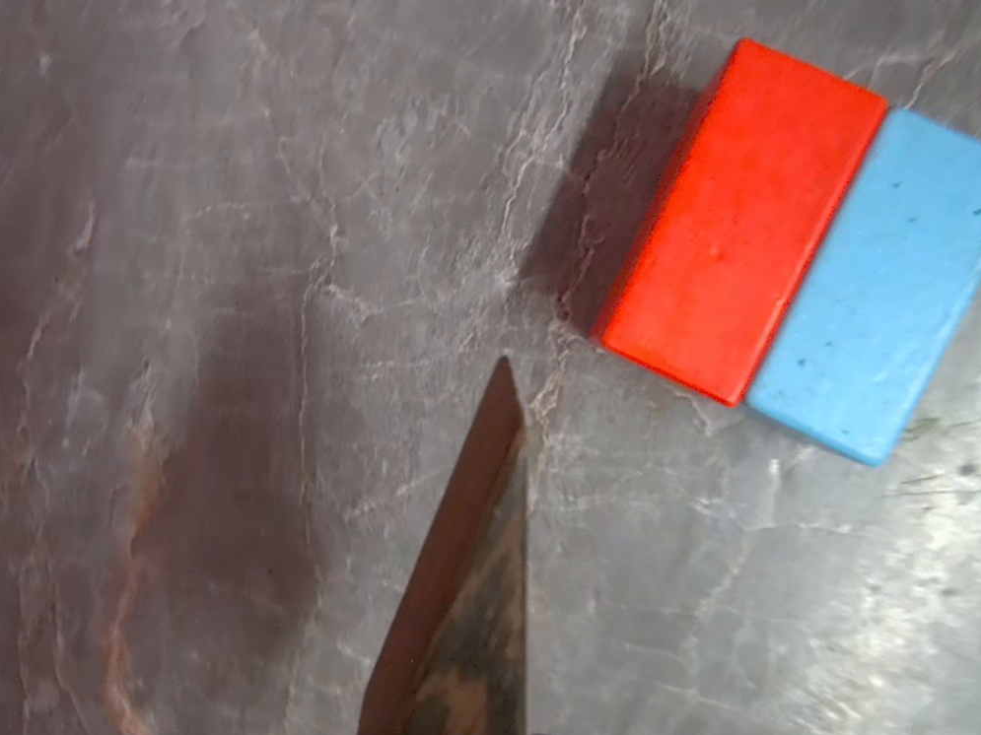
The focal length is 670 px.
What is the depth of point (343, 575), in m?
0.174
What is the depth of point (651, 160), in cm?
15.5
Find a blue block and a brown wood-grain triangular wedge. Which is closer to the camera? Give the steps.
Blue block: pixel (936, 198), depth ≈ 12.1 cm
Brown wood-grain triangular wedge: pixel (443, 707), depth ≈ 7.8 cm
Depths: 7.8 < 12.1
Closer: brown wood-grain triangular wedge
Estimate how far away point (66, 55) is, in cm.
17.6
